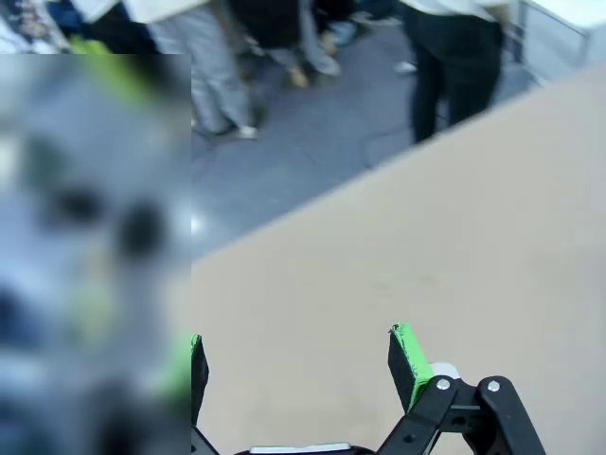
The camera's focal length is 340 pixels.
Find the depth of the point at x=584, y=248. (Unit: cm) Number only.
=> 36.8
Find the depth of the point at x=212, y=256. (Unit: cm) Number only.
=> 53.2
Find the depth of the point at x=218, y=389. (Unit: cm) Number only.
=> 43.7
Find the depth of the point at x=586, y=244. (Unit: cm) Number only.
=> 37.0
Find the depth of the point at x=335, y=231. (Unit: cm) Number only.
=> 49.0
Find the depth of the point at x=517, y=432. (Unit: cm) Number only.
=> 7.1
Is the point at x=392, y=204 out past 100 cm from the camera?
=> No.
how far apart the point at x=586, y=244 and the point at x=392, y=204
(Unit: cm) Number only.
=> 29.7
